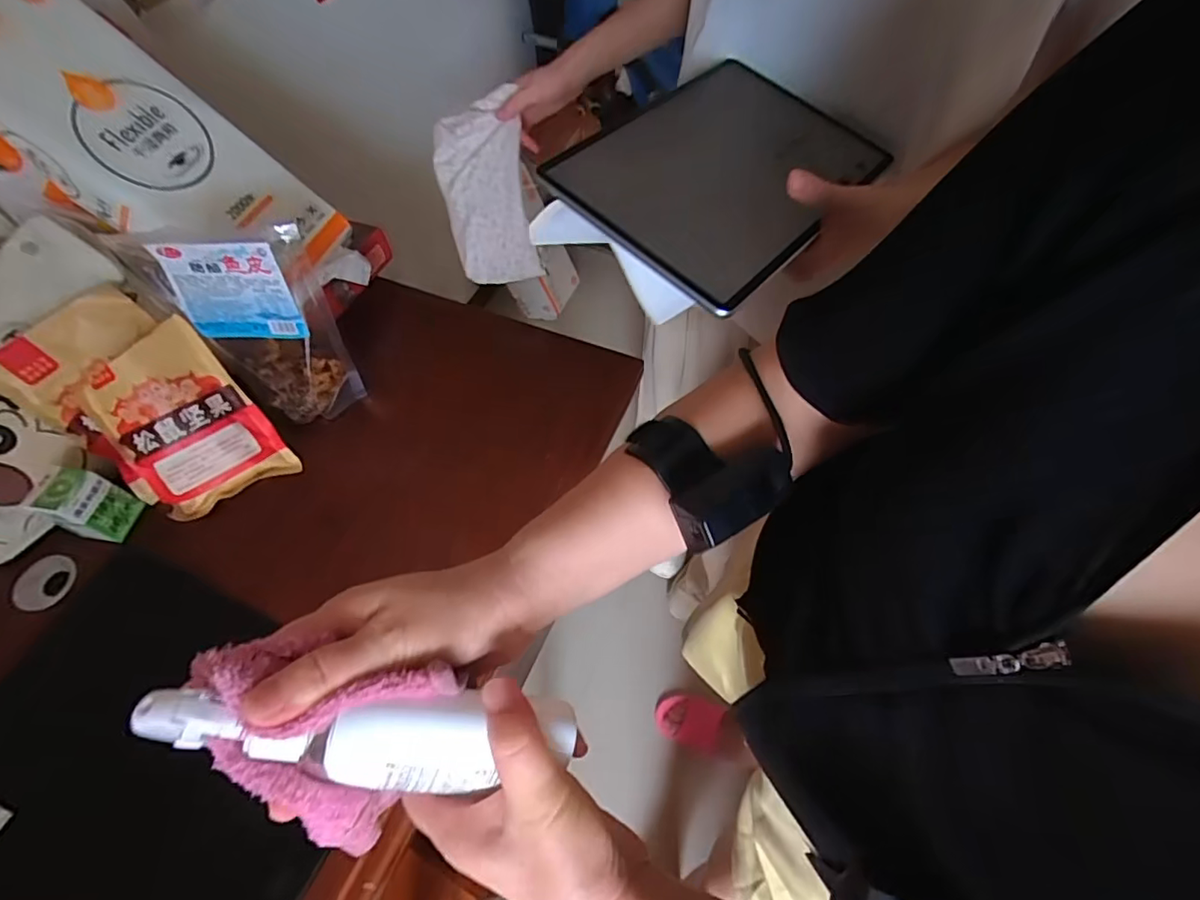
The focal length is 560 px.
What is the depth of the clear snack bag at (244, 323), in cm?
59.1
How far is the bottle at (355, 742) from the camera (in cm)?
24.0
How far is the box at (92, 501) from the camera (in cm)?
56.9
